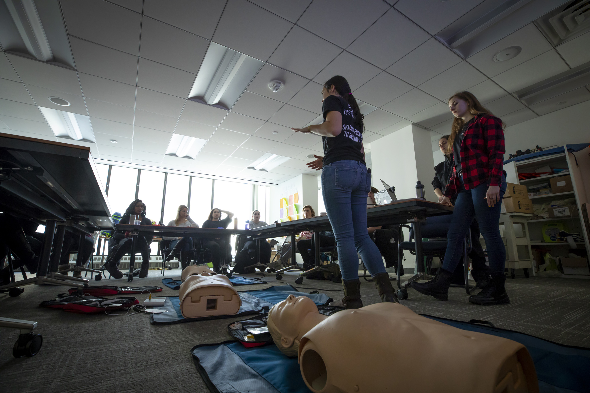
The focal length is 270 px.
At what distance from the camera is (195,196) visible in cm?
805

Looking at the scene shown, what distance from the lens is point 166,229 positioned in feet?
10.4

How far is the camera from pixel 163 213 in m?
7.54

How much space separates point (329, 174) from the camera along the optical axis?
134 centimetres

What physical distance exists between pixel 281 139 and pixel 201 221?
14.3ft

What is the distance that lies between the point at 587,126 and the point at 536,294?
390 centimetres

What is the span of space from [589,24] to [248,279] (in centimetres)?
444

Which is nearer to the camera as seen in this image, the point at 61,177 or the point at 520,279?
the point at 61,177

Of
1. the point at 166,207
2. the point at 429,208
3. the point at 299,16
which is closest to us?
the point at 429,208

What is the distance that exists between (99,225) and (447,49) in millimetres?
4565

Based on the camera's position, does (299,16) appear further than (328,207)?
Yes

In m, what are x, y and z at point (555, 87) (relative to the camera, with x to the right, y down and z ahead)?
(3.70, -1.55, 3.82)

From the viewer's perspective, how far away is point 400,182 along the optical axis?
16.1 ft

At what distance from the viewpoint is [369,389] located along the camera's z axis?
41 cm

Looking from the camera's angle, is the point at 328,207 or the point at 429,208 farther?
the point at 429,208

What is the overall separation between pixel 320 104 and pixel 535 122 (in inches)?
148

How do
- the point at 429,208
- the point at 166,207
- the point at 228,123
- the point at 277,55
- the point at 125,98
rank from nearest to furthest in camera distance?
the point at 429,208 → the point at 277,55 → the point at 125,98 → the point at 228,123 → the point at 166,207

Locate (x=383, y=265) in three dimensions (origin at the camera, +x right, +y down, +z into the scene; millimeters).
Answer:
(447, 350, 1359)

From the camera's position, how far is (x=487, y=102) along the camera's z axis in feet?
13.6

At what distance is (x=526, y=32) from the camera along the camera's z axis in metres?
2.84

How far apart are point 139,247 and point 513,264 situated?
463 centimetres

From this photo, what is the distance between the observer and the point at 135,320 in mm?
1139

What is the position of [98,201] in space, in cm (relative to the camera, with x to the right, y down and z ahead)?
(-140, 4, 192)
